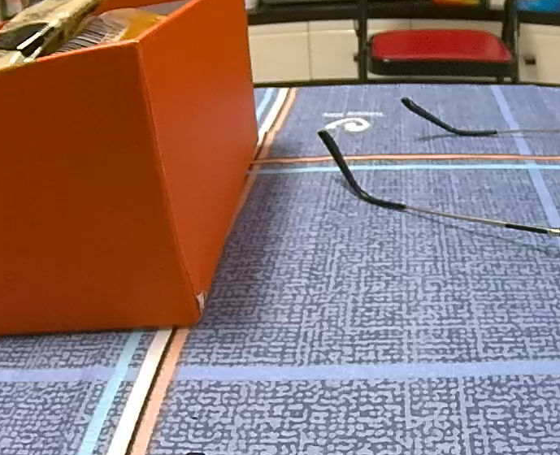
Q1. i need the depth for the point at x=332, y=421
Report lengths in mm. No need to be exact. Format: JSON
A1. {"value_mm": 173}

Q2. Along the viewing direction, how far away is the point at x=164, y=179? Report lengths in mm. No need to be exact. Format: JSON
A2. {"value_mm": 193}

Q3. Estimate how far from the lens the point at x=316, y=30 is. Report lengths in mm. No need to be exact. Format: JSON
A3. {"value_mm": 1430}

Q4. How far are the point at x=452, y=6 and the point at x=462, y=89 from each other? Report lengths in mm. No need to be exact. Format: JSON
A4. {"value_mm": 1057}

